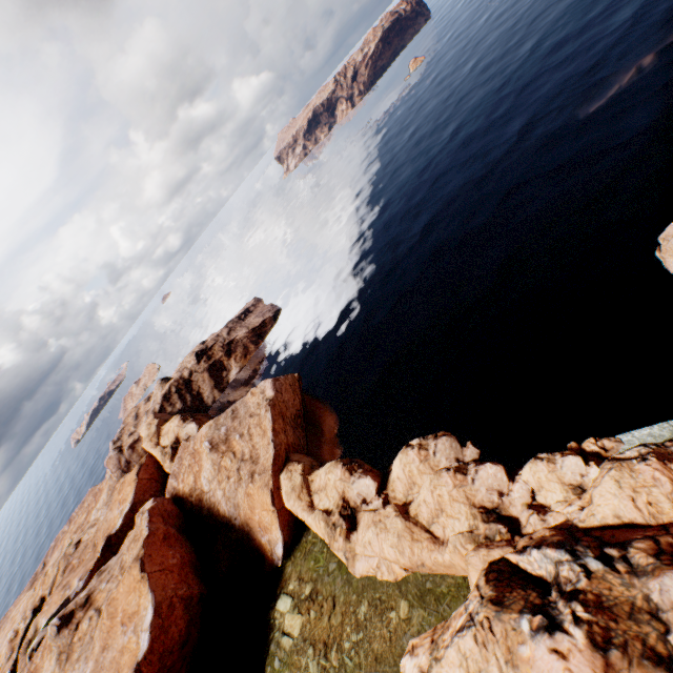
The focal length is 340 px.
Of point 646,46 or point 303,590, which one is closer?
point 303,590

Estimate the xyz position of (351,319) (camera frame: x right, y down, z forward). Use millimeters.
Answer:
(2549, -2900, 56250)

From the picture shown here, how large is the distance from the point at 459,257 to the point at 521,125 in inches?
1029

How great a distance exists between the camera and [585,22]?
55.9m

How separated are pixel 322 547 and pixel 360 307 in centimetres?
3498

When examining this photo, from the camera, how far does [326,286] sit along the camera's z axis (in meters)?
70.6

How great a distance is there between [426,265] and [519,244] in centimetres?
1335

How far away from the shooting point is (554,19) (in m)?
64.4

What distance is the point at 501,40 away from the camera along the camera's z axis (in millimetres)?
77625

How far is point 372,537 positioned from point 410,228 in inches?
1906

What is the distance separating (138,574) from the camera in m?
34.8

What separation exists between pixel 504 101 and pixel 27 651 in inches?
4473

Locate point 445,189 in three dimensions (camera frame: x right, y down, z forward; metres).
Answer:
(18.78, -25.31, 58.06)

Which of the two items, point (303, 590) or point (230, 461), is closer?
point (303, 590)

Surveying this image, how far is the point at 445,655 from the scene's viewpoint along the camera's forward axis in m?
16.2

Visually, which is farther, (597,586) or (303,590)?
(303,590)

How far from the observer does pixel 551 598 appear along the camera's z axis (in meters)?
15.2

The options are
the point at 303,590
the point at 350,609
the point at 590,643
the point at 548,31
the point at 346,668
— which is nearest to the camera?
the point at 590,643

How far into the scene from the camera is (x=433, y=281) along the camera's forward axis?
46.4 m

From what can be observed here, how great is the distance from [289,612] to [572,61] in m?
82.0

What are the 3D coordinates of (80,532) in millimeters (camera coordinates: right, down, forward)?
(-56547, 43310, 74312)

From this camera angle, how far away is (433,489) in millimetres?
26547

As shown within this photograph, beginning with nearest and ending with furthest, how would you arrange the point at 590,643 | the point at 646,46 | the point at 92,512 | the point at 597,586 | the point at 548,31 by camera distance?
the point at 590,643 < the point at 597,586 < the point at 646,46 < the point at 548,31 < the point at 92,512
